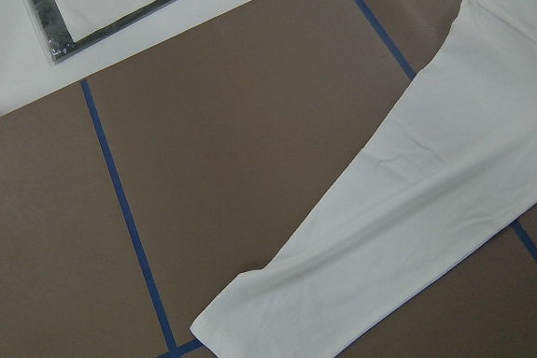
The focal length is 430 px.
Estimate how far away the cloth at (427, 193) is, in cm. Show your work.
True size: about 16.9 cm
Edge pixels: (367, 143), (485, 241)
Size in pixels = sqrt((485 - 367)^2 + (241 - 143)^2) = 153 px
Depth = focal length * true size / size in pixels = 430 * 16.9 / 153 = 47.5 cm
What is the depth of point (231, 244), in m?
0.516
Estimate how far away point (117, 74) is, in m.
0.622
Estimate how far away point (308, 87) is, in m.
0.570
